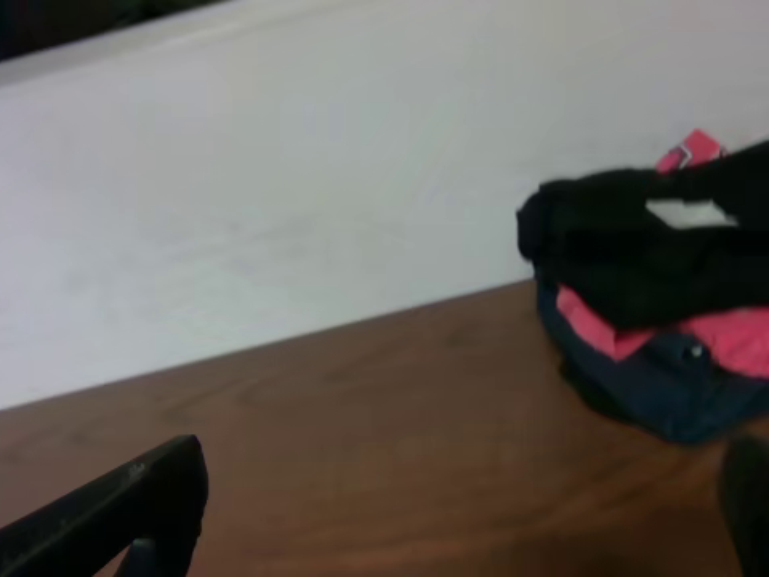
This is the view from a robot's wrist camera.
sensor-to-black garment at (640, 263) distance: 0.38 metres
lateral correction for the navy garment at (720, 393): right
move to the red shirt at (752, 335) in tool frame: right 0.20 metres, down 0.11 metres, forward 0.24 metres
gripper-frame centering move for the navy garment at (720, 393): right 0.18 metres, down 0.15 metres
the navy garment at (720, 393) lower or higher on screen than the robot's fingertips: higher
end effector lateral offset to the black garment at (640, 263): right 0.13 metres
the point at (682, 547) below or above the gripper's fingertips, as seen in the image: below
